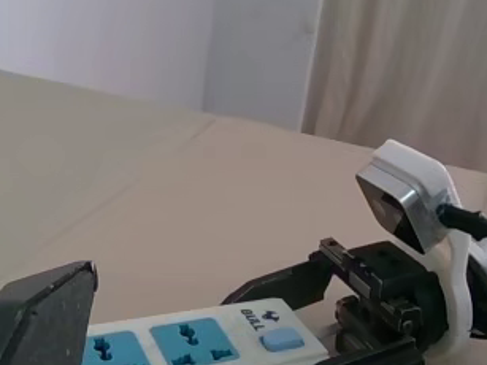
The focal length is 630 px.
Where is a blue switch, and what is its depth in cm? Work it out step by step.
Location: (281, 338)
Opposite edges: (262, 342), (300, 336)
Size in pixels = √((300 − 262)² + (342 − 336)²) = 38 px
Real size ≈ 2.0 cm
Depth = focal length × real size / size in pixels = 630 × 2.0 / 38 = 33.2 cm
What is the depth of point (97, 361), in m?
0.285
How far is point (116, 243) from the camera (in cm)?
45.6
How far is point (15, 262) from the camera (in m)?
0.415
